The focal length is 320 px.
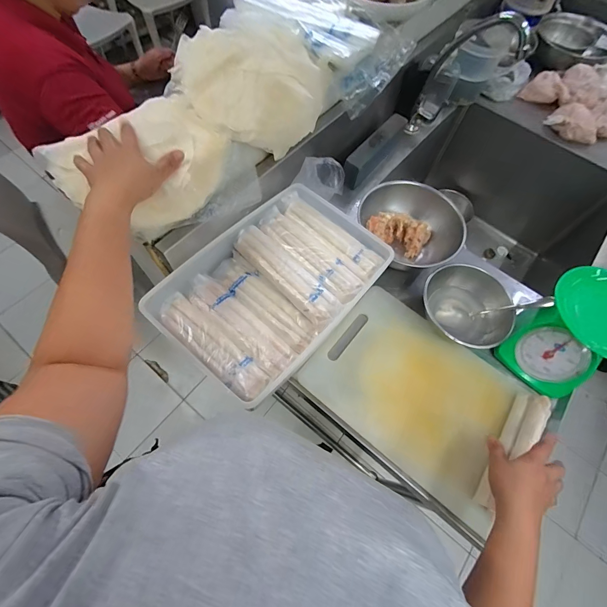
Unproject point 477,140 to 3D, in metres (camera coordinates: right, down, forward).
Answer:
(0.610, -0.570, 1.128)

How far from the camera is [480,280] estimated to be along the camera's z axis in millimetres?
598

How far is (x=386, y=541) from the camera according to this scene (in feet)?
0.76

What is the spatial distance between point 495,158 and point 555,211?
0.27m

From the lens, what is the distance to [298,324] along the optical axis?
561mm

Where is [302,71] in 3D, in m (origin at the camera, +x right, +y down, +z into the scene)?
(-0.001, -0.384, 0.531)

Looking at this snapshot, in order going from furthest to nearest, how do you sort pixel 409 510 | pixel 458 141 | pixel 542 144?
pixel 458 141 → pixel 542 144 → pixel 409 510

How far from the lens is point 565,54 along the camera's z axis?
1030 mm

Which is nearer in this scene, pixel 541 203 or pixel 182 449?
pixel 182 449

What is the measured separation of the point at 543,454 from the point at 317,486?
386mm

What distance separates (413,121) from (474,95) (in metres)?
0.30

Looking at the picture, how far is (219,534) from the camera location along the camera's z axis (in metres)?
0.20

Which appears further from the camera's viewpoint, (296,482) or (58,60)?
(58,60)

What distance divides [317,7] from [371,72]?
161 millimetres

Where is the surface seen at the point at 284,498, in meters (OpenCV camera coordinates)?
(-0.014, 0.141, 0.232)

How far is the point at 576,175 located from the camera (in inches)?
38.32

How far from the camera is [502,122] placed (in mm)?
1039

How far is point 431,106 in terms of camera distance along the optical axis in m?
0.84

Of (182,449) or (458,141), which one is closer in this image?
(182,449)

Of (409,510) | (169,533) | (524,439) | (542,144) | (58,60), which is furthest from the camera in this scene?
(542,144)

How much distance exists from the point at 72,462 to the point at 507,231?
1438mm

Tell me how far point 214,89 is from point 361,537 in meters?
0.59

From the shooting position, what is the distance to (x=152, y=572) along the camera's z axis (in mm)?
167
